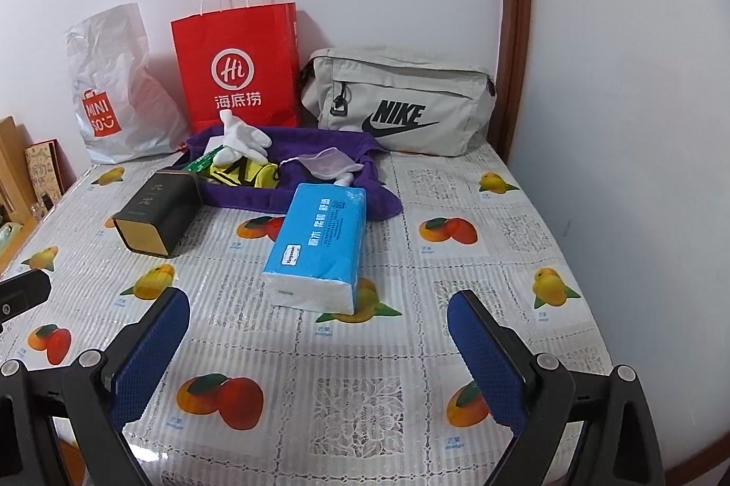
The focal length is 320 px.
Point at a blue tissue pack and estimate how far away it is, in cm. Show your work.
Location: (310, 271)
Edge pixels: (275, 242), (360, 252)
Span in the image = sqrt((360 - 275)**2 + (252 - 242)**2) = 86 px
Physical span ~ 8.9 cm
Depth = focal length * physical span / span in the image = 320 * 8.9 / 86 = 33.1 cm
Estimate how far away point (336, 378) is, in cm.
26.5
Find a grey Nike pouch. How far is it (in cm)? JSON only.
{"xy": [412, 100], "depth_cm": 54.5}
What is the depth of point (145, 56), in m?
0.529
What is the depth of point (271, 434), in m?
0.219
